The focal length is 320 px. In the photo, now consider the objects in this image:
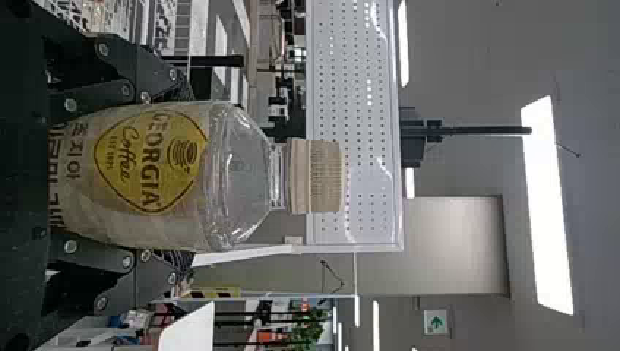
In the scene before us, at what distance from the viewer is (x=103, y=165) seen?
0.332 feet

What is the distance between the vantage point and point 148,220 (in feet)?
0.334

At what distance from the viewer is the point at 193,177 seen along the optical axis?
98mm

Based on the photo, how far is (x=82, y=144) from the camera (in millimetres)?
104

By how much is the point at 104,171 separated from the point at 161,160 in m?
0.020

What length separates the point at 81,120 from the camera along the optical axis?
0.350 feet

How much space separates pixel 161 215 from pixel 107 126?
35mm

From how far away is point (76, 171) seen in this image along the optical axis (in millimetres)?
103

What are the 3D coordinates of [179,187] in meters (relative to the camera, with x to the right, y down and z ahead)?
(-0.042, 0.004, 0.098)

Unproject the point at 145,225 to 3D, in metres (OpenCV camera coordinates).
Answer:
(-0.055, 0.017, 0.103)

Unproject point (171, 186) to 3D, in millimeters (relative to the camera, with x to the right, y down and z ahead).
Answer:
(-44, 4, 98)

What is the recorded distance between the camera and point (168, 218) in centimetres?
10.1

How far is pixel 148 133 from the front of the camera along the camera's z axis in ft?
0.333

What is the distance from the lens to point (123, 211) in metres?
0.102
